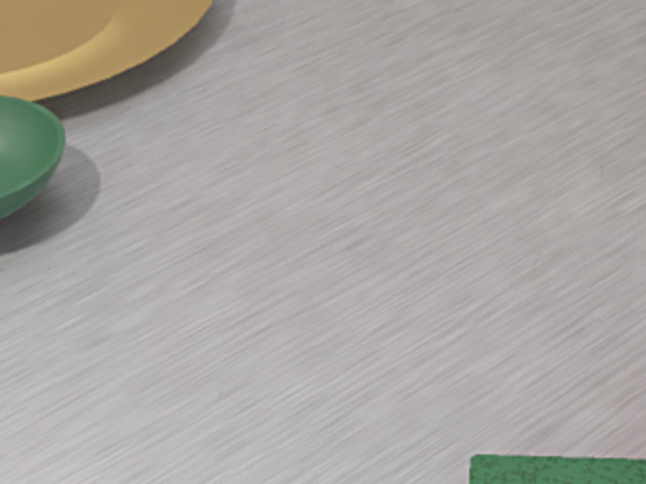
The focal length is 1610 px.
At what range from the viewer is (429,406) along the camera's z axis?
583 mm

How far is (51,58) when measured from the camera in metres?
0.813

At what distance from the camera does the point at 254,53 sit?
2.678 feet

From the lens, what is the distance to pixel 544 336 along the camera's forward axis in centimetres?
61.5
